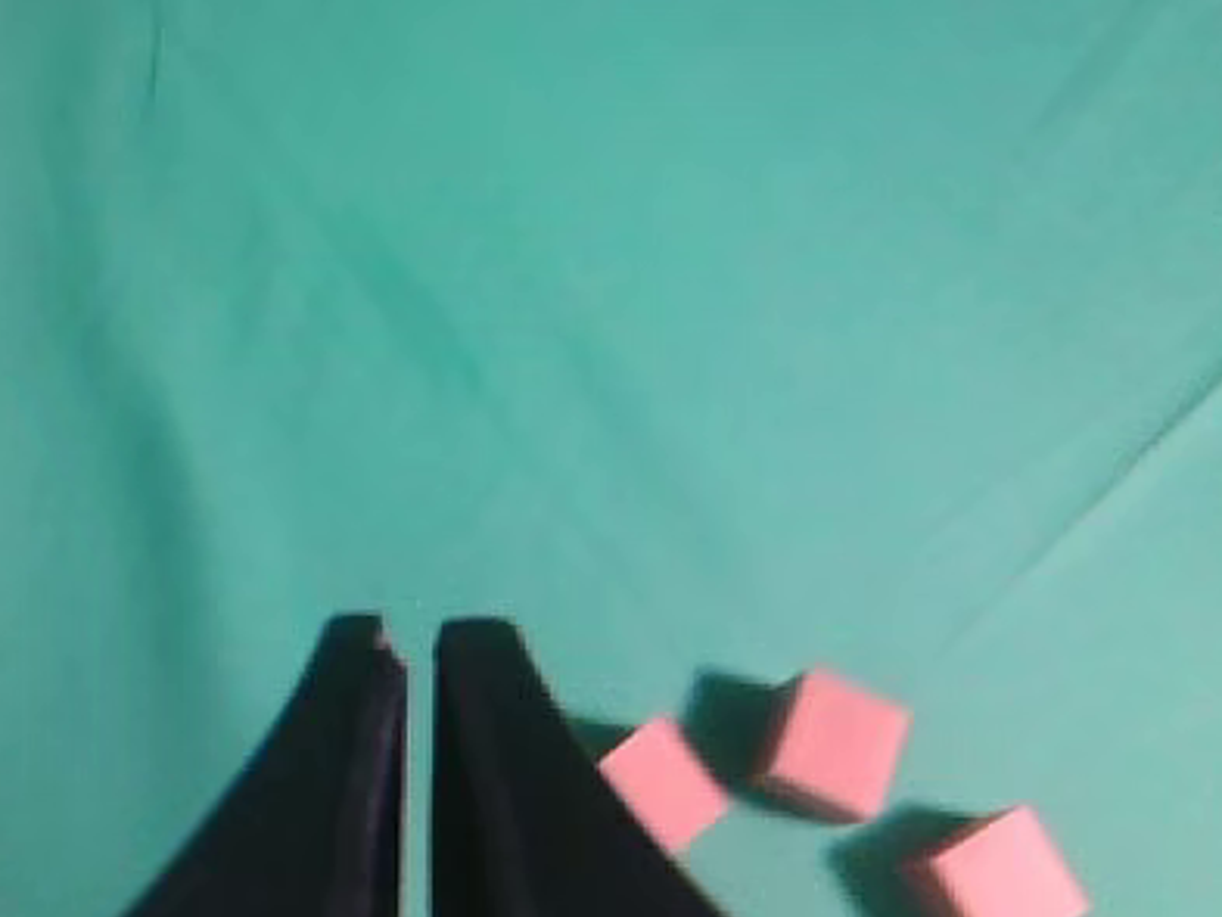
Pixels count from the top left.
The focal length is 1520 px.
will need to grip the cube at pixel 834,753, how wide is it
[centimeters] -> 3.5 cm
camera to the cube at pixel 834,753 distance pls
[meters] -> 0.440 m
